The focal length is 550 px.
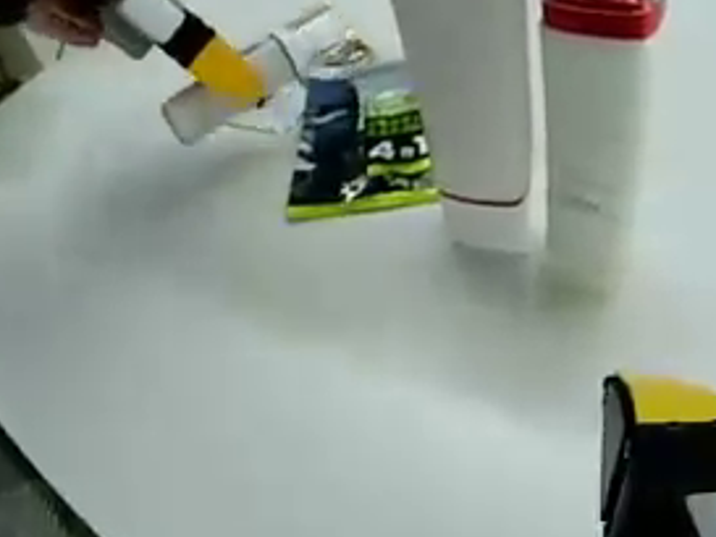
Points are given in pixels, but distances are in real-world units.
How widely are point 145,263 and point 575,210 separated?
0.231 meters

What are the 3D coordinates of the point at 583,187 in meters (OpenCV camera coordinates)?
(0.081, -0.026, 0.186)

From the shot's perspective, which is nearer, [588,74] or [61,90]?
[588,74]

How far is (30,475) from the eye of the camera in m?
0.234

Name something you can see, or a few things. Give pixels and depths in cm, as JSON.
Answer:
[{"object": "white tube", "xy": [447, 14], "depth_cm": 17.3}]

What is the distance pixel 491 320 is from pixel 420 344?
31 mm

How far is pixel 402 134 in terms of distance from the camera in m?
0.322

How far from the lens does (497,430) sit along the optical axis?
0.200 metres

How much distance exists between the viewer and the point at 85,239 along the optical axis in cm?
33.2

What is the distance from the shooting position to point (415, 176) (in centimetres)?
29.7

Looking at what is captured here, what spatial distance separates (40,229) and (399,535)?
0.318 metres

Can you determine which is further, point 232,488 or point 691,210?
point 691,210

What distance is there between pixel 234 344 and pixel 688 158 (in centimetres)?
25.0

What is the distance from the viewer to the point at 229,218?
314 mm

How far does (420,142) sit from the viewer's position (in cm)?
31.5

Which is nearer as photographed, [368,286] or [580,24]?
[580,24]

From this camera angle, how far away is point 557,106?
169mm

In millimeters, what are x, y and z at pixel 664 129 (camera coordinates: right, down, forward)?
(177, -69, 276)
